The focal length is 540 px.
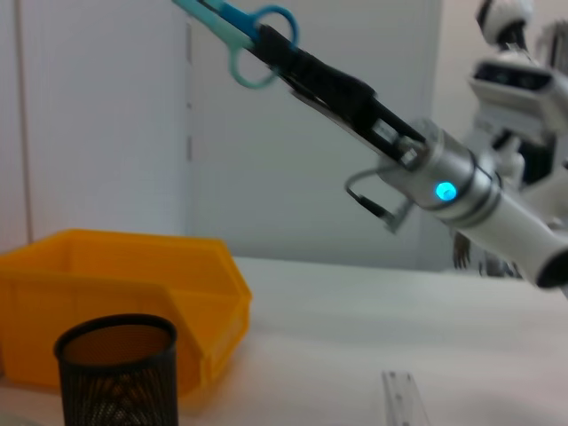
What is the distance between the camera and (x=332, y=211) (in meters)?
0.93

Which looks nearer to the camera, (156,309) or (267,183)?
(156,309)

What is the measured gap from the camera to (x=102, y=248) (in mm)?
597

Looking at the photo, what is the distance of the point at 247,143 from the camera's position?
3.061 ft

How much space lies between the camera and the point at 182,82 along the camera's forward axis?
0.91m

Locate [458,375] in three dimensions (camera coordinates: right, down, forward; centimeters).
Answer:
(17.8, 15.9, 53.8)

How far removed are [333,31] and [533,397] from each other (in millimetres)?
607

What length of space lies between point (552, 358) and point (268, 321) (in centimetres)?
31.4

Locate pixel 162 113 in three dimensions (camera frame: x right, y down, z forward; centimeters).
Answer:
(-17.9, -15.9, 84.3)

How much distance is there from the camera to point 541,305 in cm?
71.9

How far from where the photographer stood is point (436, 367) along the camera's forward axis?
554 millimetres

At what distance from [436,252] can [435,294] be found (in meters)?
2.12

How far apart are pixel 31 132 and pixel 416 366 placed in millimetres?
459

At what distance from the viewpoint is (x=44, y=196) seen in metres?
0.58

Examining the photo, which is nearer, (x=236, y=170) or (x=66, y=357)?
(x=66, y=357)

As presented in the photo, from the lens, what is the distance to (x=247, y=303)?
1.871ft

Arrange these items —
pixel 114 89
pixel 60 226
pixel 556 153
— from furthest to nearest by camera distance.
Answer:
pixel 556 153
pixel 114 89
pixel 60 226

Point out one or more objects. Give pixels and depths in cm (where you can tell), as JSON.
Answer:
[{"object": "blue scissors", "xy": [253, 40]}, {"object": "pen holder", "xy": [120, 374], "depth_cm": 34.9}, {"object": "yellow bin", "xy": [116, 294], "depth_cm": 45.8}]
